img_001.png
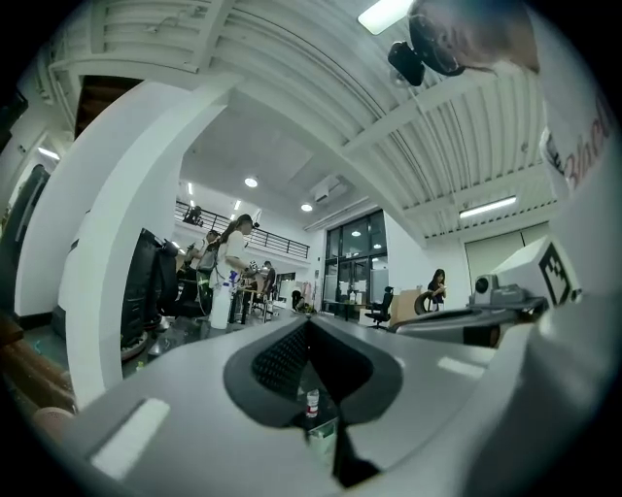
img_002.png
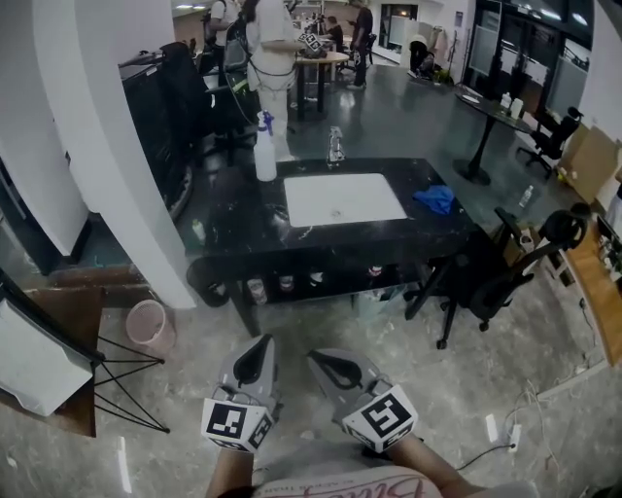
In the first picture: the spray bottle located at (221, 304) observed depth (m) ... 0.6
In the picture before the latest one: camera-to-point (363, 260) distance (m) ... 5.7
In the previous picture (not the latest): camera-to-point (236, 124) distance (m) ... 3.7
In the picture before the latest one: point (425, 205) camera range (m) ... 2.3
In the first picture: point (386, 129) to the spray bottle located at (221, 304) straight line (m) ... 2.0
